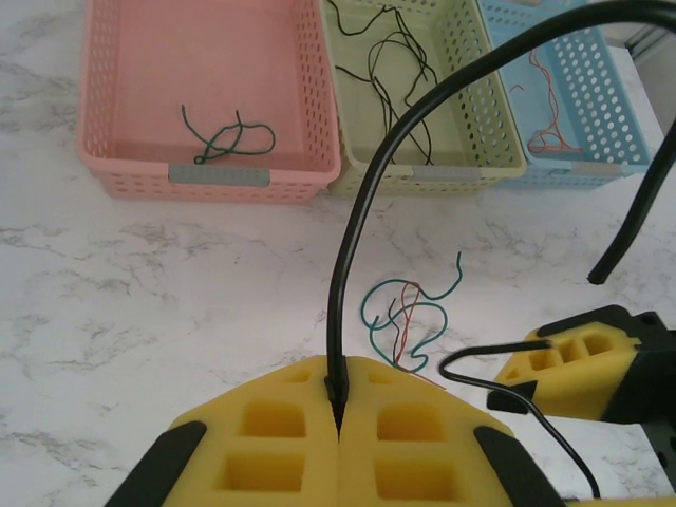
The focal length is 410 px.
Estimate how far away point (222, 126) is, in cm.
43.6
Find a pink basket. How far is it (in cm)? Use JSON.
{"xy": [217, 57], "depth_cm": 46.0}
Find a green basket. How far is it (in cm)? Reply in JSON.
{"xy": [477, 152], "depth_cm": 50.9}
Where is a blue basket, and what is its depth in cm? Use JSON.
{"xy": [597, 120], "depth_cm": 57.9}
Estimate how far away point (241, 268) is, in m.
0.398
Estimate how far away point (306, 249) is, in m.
0.425
